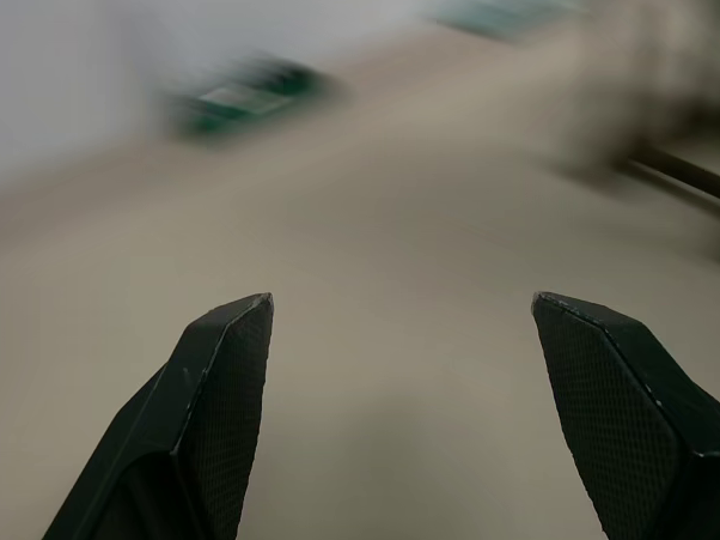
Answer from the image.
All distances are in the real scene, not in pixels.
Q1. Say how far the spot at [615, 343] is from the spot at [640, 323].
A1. About 8 mm.

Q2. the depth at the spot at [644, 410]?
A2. About 64 mm.

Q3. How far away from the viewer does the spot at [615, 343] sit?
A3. About 72 mm.

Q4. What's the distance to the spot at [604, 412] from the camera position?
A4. About 74 mm.

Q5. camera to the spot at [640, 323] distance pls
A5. About 76 mm.

